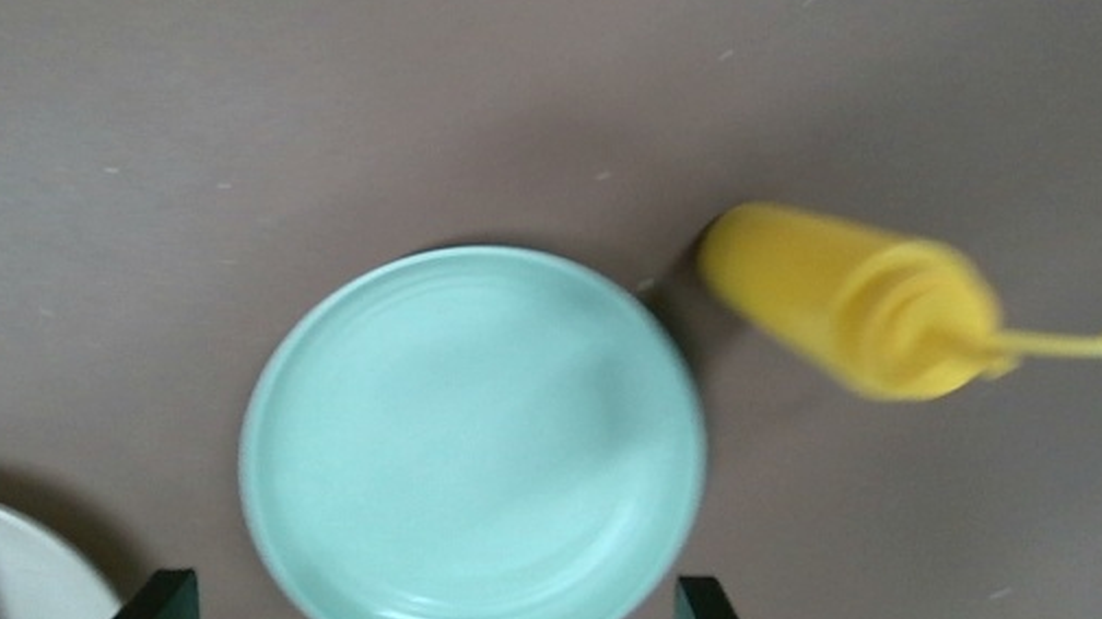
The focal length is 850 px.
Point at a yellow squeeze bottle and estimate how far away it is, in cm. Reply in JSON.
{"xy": [856, 302], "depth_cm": 24.7}
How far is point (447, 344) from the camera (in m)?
0.376
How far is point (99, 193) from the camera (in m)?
0.357
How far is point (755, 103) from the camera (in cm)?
37.2
